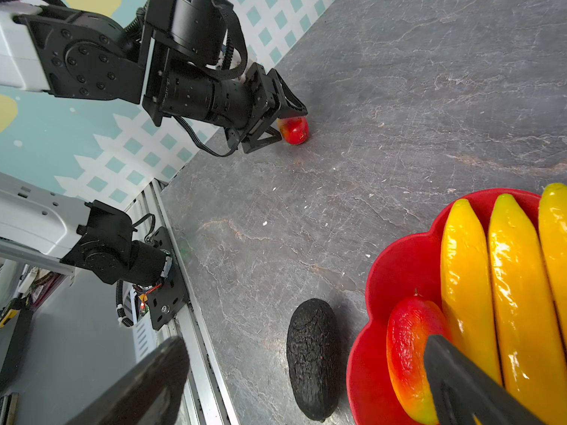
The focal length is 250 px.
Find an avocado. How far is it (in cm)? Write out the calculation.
Position in the image: (312, 335)
Opposite edges: (287, 361), (340, 358)
Apparent span = sqrt((340 - 287)**2 + (361 - 358)**2) = 53 px
Real span ~ 4.8 cm
Distance = focal length * real span / apparent span = 250 * 4.8 / 53 = 22.6 cm
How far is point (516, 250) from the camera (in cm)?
17.9
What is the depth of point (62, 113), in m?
0.522
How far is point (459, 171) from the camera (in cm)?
28.3
